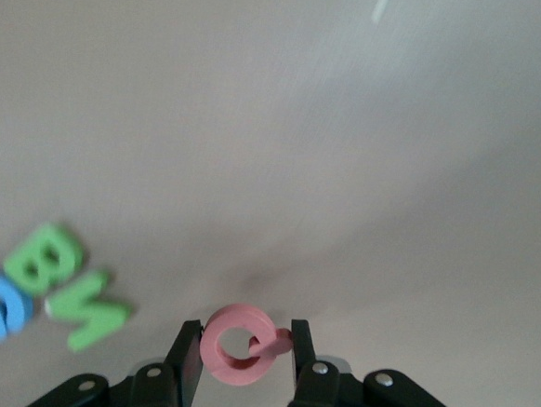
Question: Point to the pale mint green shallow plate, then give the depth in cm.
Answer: This photo doesn't show any pale mint green shallow plate.

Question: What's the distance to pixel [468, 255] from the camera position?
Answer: 19.0 centimeters.

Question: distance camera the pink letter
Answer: 18.7 centimeters.

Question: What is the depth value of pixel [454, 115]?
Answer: 18.3 centimeters.

